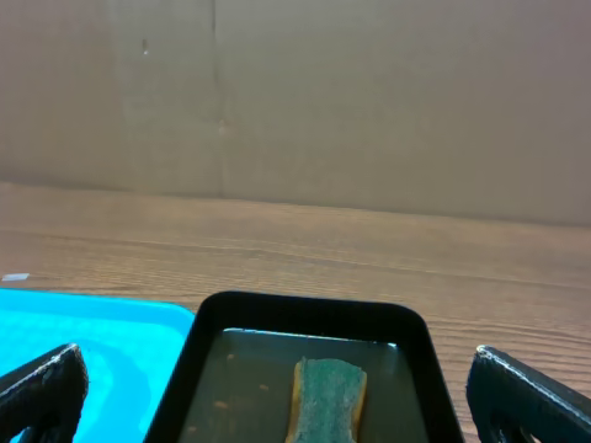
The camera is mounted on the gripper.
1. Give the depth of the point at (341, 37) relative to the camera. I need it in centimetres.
Its depth is about 52.4 cm.
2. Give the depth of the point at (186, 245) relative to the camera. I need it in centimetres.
Its depth is about 50.8 cm.
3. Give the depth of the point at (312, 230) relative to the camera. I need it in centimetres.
Its depth is about 55.9 cm.
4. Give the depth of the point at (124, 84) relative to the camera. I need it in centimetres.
Its depth is about 57.7 cm.
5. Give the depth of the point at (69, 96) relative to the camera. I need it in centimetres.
Its depth is about 59.5 cm.
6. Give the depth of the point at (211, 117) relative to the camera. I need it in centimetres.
Its depth is about 59.1 cm.
